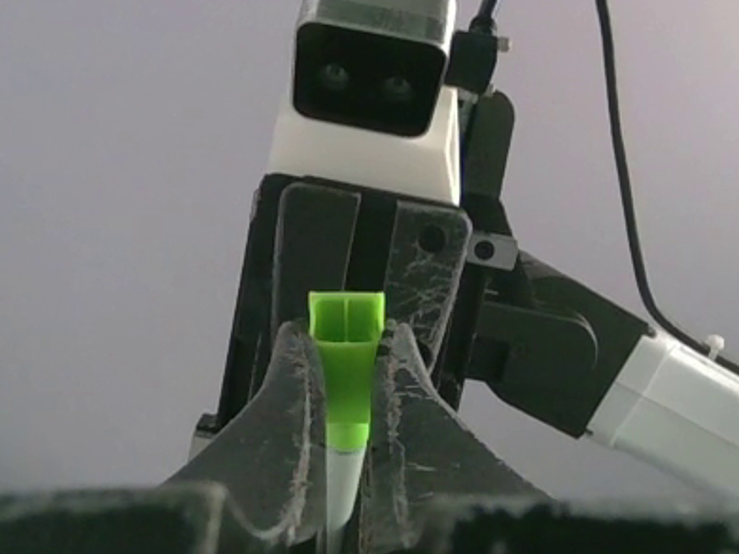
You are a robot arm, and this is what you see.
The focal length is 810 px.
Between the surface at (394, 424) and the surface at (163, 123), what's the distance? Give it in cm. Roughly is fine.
62 centimeters

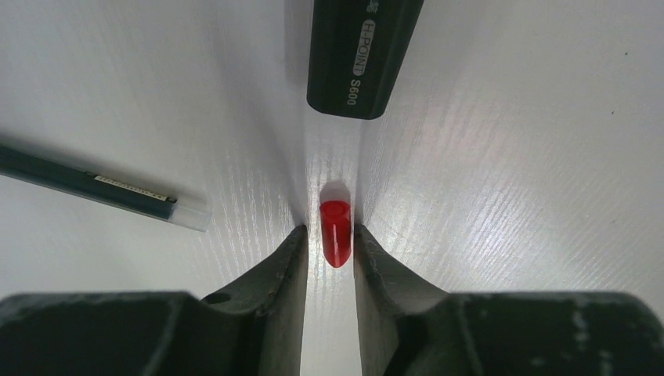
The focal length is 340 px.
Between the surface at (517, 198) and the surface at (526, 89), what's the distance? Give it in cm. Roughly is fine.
5 centimeters

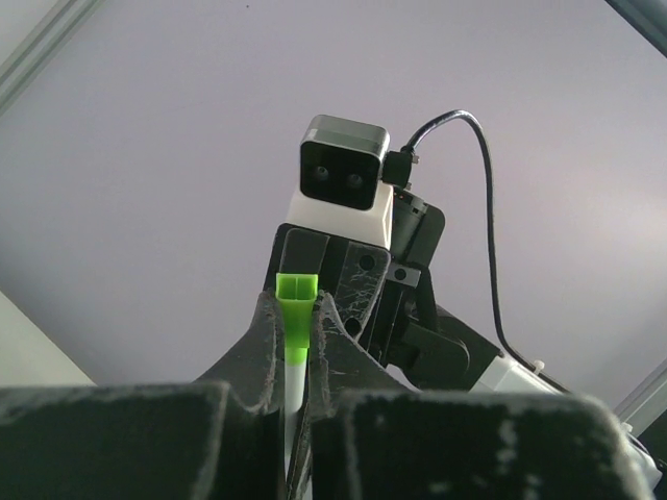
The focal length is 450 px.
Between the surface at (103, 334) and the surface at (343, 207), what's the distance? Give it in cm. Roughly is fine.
59 centimeters

